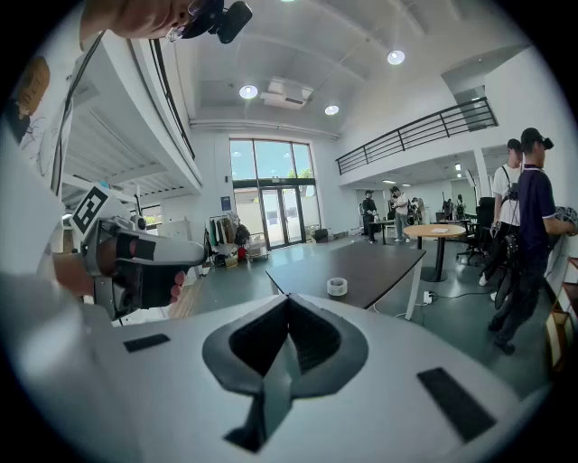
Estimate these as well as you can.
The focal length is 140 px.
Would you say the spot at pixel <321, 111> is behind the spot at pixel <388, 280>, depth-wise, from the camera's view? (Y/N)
Y
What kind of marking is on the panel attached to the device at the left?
It has a blocky black and white square pattern, like a printed visual marker.
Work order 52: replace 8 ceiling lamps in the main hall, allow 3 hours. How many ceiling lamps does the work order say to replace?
8 ceiling lamps
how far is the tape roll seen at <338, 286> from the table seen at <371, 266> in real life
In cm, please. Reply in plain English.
They're about 43 cm apart.
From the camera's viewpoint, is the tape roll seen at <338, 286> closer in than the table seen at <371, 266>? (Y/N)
Y
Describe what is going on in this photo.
A gripper with dark jaws points into a bright, high-ceilinged room with a dark rectangular table and a round wooden-topped table. Several people are standing around the room, including two in caps on the right, and someone close to the camera on the left is holding a device. Tall glass doors and windows let in daylight at the back, and a railing runs along an upper level.
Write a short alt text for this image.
Wide-angle view over a gripper's dark jaws into a bright, open workspace with tables and several people.
